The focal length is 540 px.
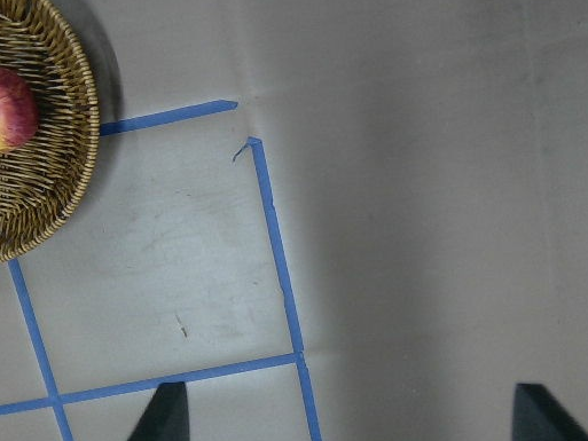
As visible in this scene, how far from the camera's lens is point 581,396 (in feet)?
1.64

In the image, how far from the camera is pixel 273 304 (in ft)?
1.59

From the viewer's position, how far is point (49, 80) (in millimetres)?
443

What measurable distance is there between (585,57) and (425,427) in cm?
35.8

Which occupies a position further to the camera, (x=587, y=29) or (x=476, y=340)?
(x=476, y=340)

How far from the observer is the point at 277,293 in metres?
0.48

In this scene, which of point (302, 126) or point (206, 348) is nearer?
point (302, 126)

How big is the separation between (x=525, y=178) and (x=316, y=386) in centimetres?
26.6

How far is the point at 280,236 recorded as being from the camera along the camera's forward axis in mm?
472

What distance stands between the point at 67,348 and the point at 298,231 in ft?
0.80

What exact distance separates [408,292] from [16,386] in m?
0.38

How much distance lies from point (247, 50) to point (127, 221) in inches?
7.06

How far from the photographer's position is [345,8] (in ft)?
1.41

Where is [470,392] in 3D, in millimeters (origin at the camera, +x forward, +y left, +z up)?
(501, -166, -162)

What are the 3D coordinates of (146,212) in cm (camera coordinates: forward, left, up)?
(47.0, 12.9, 0.7)

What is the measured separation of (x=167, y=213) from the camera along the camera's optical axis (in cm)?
47.0

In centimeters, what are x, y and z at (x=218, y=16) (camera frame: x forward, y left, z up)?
(43.3, 6.1, 16.4)

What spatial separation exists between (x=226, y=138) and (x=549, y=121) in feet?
0.89

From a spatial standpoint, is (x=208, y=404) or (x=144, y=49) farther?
(x=208, y=404)

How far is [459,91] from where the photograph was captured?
44.2cm

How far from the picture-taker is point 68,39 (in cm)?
40.6
